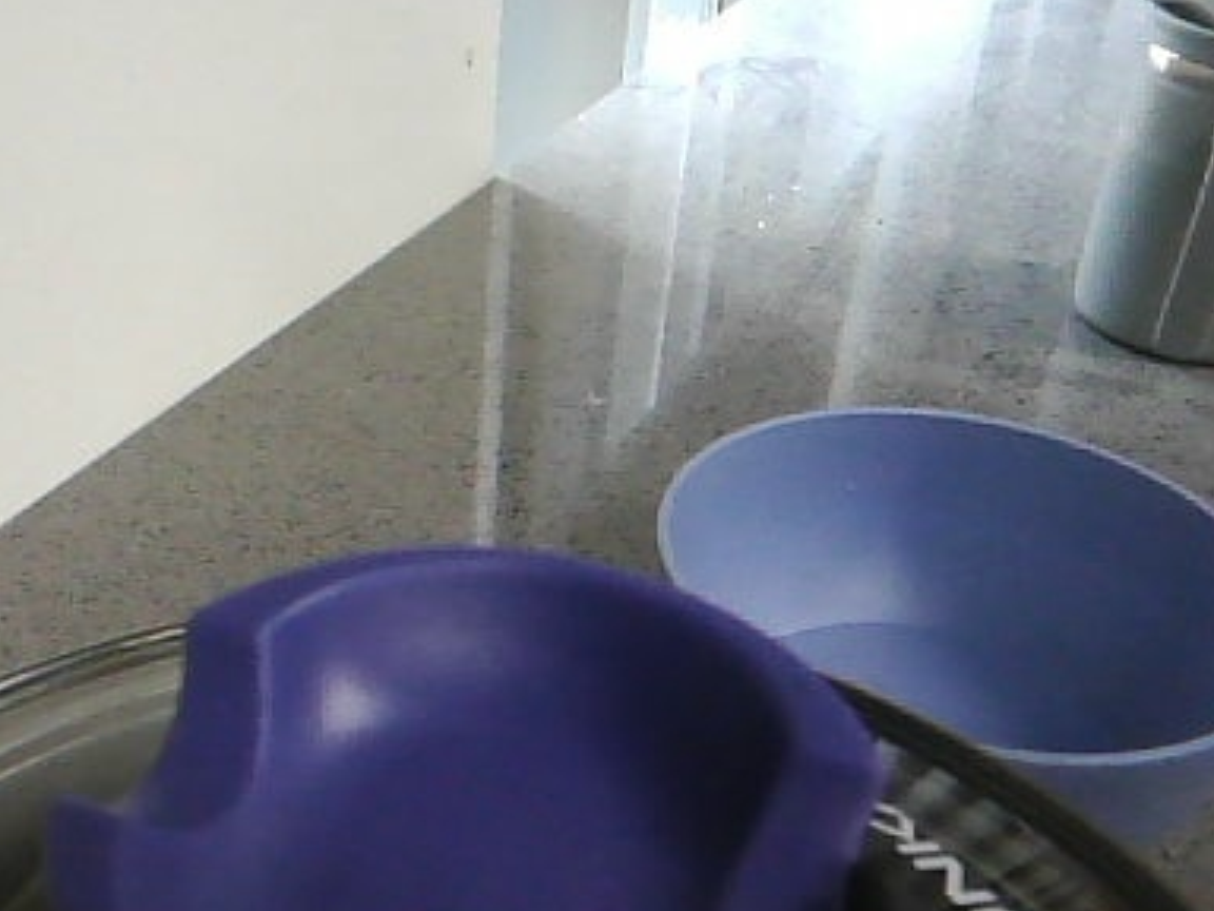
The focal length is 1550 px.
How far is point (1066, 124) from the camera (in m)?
0.860
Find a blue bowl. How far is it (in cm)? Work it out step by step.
Position in the image: (466, 884)
Opposite edges: (53, 829), (838, 895)
Size in the image = sqrt((838 - 53)^2 + (895 - 829)^2) = 788 px
True size ≈ 5.3 cm
Distance from the camera = focal length * true size / size in the image = 1550 * 5.3 / 788 = 10.4 cm
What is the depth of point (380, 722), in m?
0.125
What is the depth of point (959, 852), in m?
0.169
